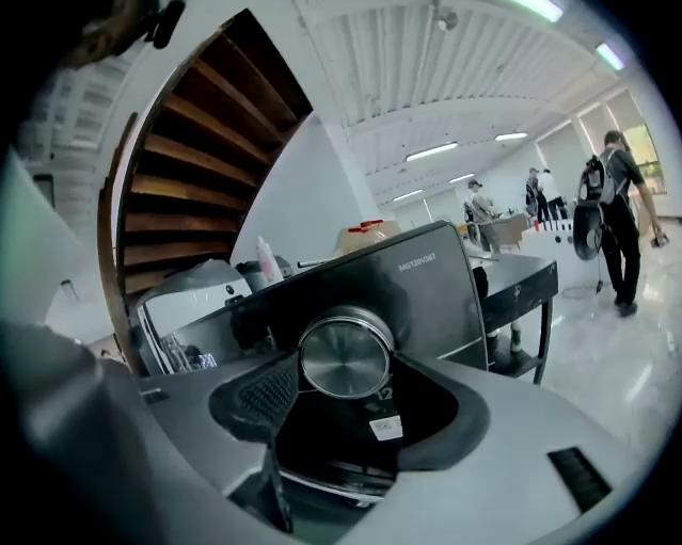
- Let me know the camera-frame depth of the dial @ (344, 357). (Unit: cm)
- approx. 9.7 centimetres
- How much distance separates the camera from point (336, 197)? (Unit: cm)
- approx. 153.8 centimetres
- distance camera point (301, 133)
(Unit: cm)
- approx. 143.2 centimetres
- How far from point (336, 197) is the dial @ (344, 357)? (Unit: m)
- approx. 1.653 metres
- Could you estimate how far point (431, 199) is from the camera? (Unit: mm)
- approx. 4632 millimetres
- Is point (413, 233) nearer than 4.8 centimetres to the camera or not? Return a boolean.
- false
